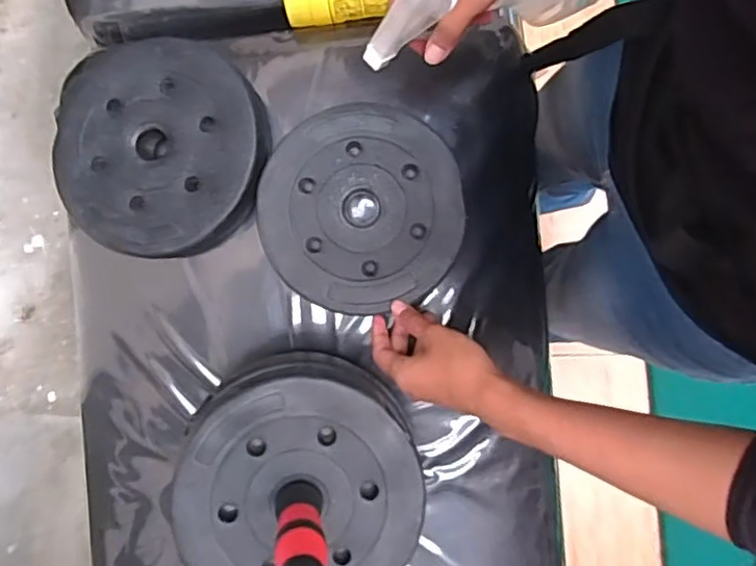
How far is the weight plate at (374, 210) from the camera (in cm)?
56.0
